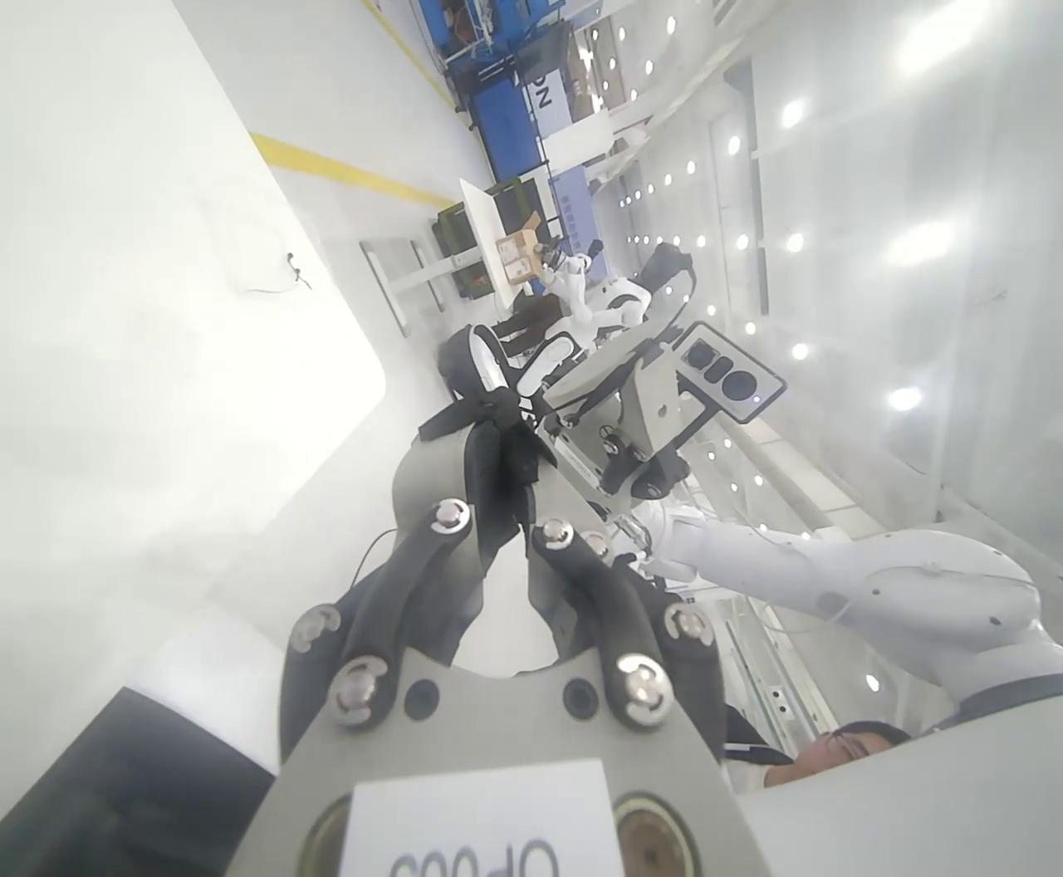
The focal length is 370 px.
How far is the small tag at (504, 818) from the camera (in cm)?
4.9
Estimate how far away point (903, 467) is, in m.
4.231
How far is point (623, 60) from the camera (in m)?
5.156
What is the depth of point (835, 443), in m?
4.909
